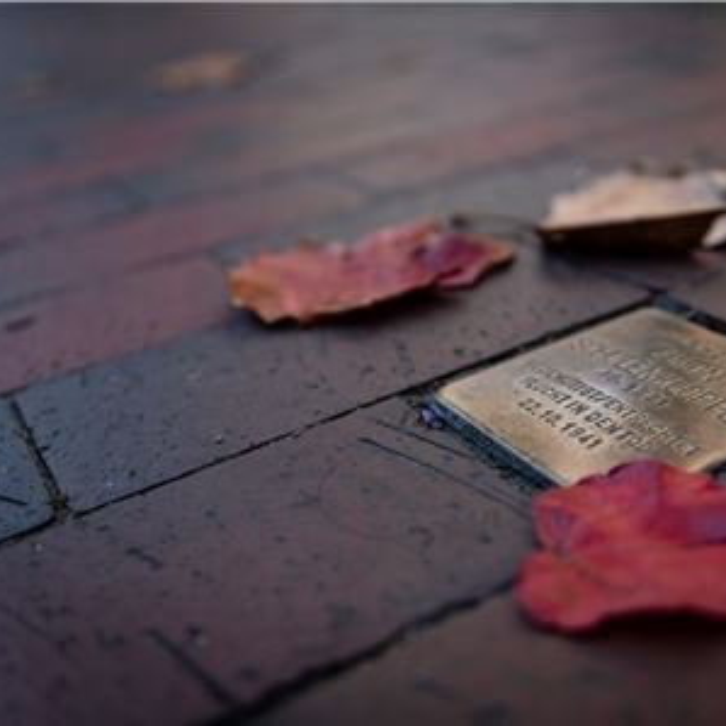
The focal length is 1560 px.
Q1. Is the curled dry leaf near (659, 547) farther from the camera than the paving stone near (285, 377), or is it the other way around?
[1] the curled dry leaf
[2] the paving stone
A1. 2

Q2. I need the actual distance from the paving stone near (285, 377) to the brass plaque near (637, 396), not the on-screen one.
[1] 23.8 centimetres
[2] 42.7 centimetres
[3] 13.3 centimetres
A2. 3

